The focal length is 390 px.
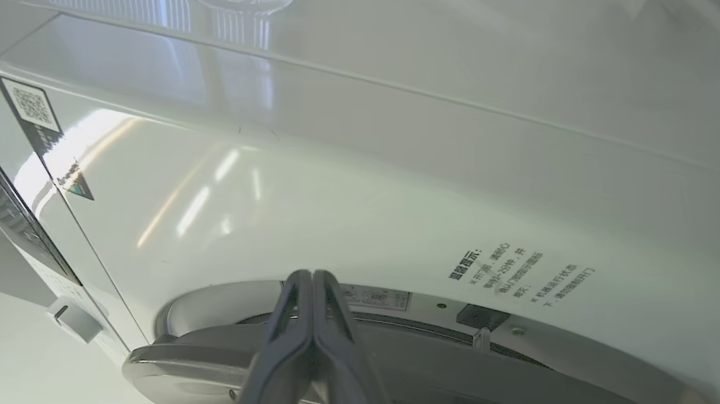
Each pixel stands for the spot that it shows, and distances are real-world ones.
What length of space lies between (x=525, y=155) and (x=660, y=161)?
0.060 meters

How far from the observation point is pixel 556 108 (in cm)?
18.8

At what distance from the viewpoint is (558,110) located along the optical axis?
187mm

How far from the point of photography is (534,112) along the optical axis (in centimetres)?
18.3

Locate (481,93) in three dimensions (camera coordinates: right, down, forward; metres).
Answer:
(0.052, -0.048, 0.184)

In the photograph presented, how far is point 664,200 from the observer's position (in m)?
0.163

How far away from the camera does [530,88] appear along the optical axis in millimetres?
193

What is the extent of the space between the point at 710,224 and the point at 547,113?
0.072 m

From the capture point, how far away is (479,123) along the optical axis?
6.69 inches

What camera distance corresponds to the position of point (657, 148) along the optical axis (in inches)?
7.18

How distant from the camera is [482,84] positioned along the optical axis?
18.7 centimetres

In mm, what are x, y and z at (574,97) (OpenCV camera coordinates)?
(96, -48, 195)

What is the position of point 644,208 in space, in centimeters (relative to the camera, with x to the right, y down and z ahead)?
(10.4, 0.3, 15.9)

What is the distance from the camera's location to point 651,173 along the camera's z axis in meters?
0.172
